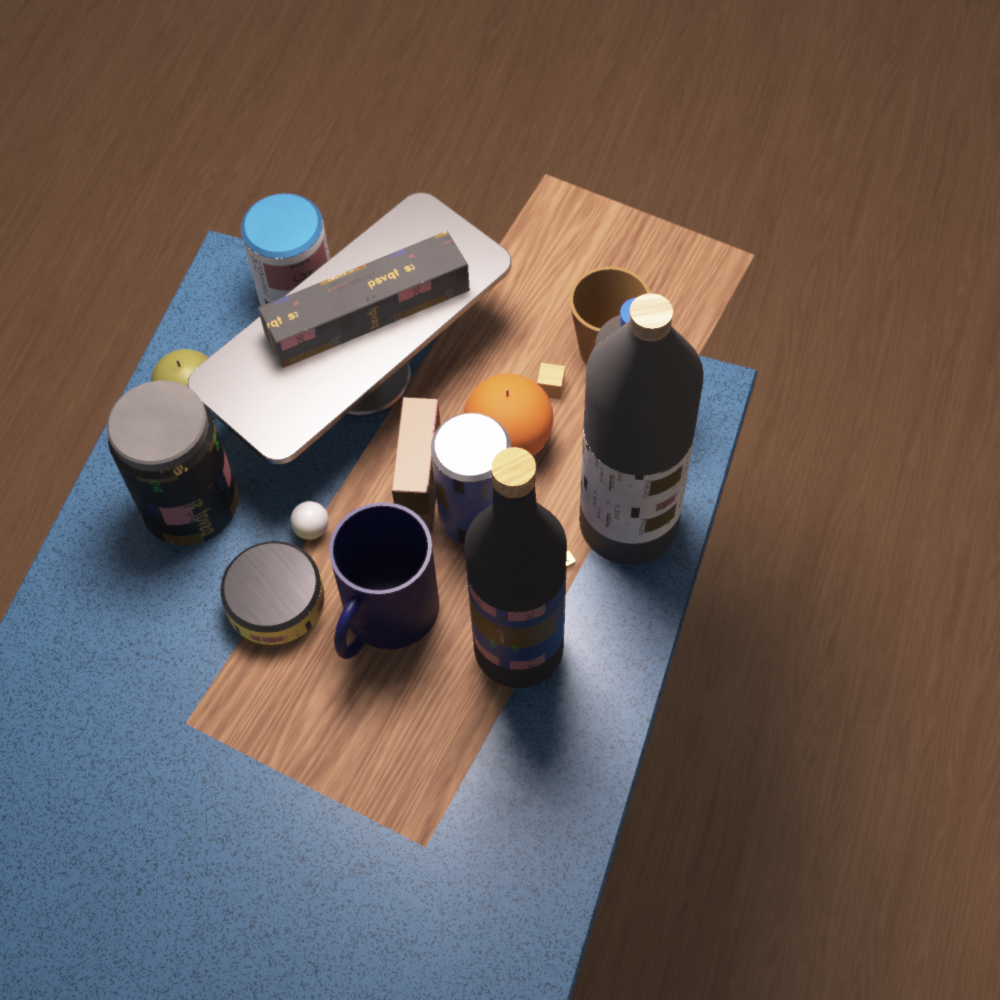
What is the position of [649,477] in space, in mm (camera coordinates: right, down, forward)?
(117, -18, 1198)

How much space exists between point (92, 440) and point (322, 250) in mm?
1104

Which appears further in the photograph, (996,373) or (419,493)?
(996,373)

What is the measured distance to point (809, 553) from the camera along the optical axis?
2.264 m

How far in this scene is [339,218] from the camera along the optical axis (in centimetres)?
259.0

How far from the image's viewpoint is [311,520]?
4.343 feet

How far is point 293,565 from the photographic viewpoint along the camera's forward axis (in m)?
1.298

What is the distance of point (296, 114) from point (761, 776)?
4.642 ft

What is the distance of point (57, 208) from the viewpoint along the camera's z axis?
2615 millimetres

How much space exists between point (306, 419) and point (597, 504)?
10.13 inches

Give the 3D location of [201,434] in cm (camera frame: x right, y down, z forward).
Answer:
(-24.1, -5.3, 124.0)

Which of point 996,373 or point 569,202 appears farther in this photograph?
point 996,373

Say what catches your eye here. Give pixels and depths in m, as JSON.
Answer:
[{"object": "bottle", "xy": [638, 434], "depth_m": 1.142}, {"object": "ball", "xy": [309, 520], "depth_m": 1.323}]

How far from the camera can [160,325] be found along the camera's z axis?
1466 millimetres

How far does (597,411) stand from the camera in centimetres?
114.8

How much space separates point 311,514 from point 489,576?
0.266 metres

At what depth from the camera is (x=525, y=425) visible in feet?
4.352

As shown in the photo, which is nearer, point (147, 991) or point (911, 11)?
point (147, 991)
